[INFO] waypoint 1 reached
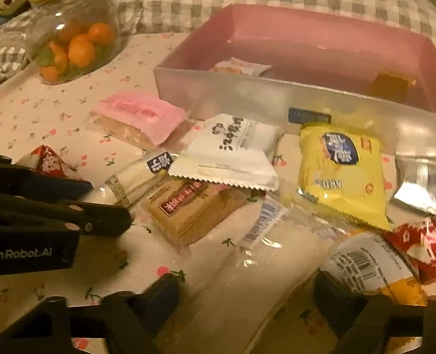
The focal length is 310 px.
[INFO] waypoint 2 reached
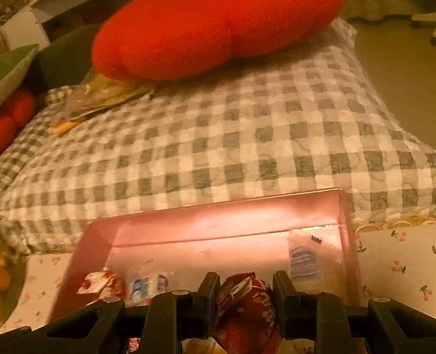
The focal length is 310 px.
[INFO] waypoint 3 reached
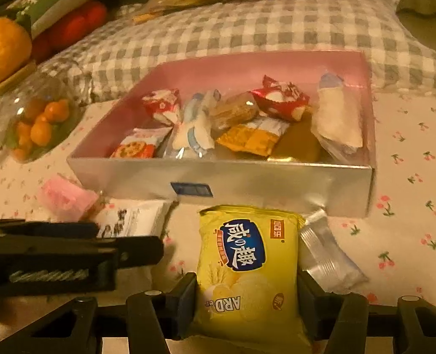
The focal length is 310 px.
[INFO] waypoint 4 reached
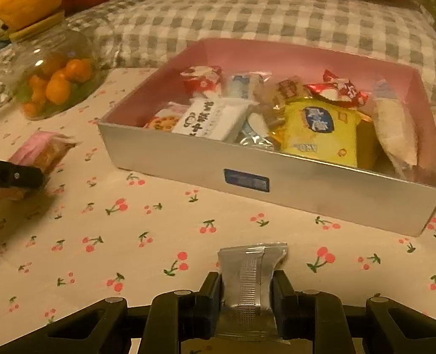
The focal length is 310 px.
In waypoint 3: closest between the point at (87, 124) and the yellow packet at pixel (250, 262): yellow packet at pixel (250, 262)
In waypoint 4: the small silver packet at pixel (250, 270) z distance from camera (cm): 13
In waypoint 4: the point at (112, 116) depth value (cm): 25
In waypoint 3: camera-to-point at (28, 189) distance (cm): 36
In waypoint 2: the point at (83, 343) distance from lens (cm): 6
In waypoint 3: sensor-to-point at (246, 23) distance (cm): 38
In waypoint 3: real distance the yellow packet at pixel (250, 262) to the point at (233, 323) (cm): 3
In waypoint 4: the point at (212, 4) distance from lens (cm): 41
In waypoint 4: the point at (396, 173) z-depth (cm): 22
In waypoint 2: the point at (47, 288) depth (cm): 33
